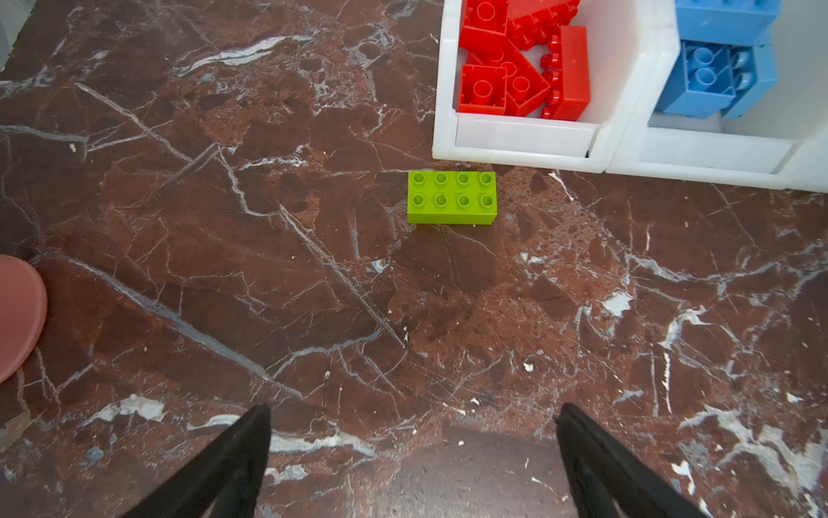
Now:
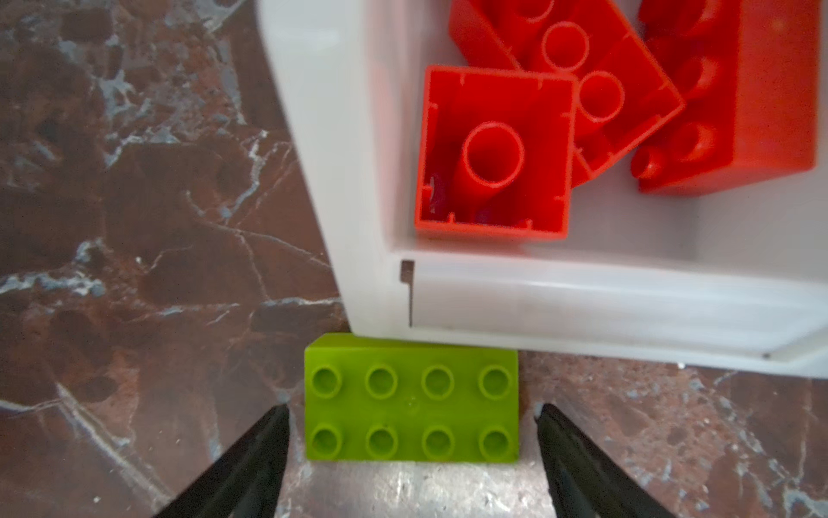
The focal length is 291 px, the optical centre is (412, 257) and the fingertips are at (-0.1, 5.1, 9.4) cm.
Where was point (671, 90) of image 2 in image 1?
[545, 82]
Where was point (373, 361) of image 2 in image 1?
[437, 172]
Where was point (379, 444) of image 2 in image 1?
[440, 200]
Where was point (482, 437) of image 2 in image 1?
[481, 198]
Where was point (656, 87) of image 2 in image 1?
[540, 81]
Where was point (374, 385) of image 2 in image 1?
[438, 179]
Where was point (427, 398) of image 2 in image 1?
[459, 183]
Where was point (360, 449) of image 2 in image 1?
[432, 202]
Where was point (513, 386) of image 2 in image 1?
[493, 181]
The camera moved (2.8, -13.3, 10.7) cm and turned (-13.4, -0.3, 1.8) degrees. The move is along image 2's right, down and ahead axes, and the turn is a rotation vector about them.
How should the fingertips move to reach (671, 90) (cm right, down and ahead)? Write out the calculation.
Same point in image 1: (545, 82)
Lens distortion: small, but non-square pixels can throw off triangulation
Estimated depth ≈ 7.7 cm
Right of the camera ≈ 6.8 cm
Down from the camera ≈ -4.1 cm
Offset = (right, down, depth) - fingertips = (6.8, -4.1, 7.7) - (-0.1, 5.1, 9.4) = (6.9, -9.2, -1.7) cm
Between the fingers? no
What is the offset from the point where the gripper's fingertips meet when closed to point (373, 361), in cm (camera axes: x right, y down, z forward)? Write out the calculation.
Same point in image 1: (437, 172)
Lens distortion: small
With the camera's turn undone = (437, 172) rotated by (13.4, 0.3, -1.8) degrees = (437, 90)
Disparity in y = 90 - 361 = -271 px
Pixels from centre = 90 - 257 = -167 px
Depth = (focal length * move down - pixels from centre * move ahead) / disparity = (291 * (-13.3) - (-167) * 10.7) / (-271) = (-3870.3 - (-1786.9)) / (-271) = -2083.4 / (-271) = 7.7 cm
Right of the camera = (x - centre x) * depth / focal length = (373 - 412) * 7.7 / 291 = -1.0 cm
Down from the camera = (y - centre y) * depth / focal length = (361 - 257) * 7.7 / 291 = 2.8 cm
Offset = (right, down, depth) - fingertips = (-1.0, 2.8, 7.7) - (-0.1, 5.1, 9.4) = (-0.9, -2.3, -1.7) cm
Between the fingers? no
